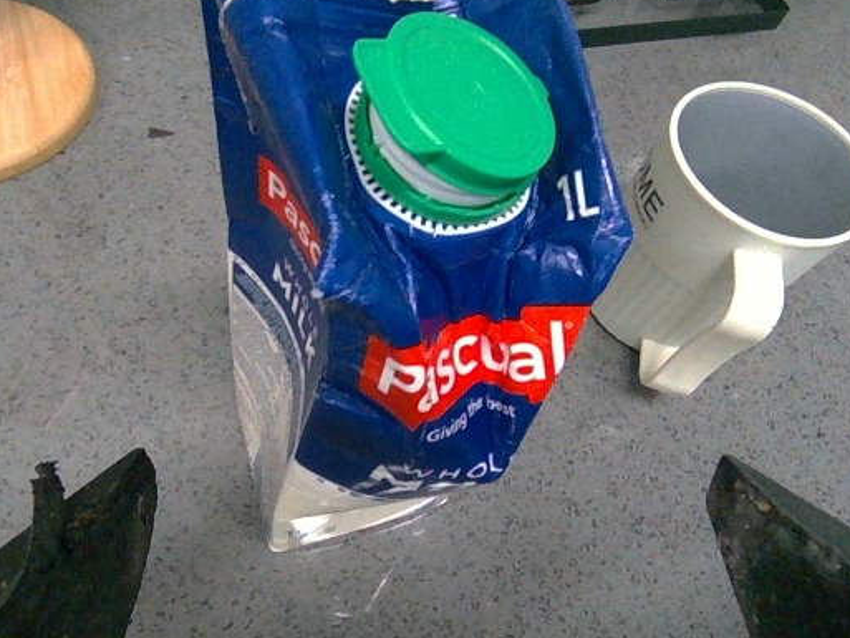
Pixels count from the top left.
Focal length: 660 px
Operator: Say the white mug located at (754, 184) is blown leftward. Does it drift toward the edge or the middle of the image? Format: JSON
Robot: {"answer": "the middle"}
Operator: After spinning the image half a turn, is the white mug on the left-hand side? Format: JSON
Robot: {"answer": "yes"}
